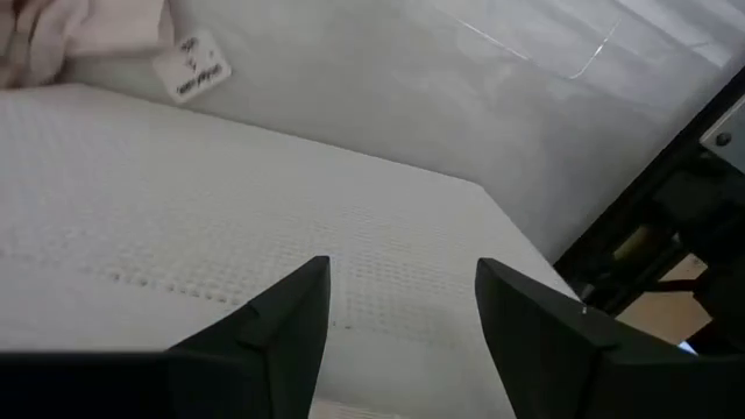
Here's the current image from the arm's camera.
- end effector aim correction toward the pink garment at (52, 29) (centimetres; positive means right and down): [-23.3, -8.0]
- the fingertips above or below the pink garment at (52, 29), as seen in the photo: below
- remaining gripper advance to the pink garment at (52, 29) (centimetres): 19.1
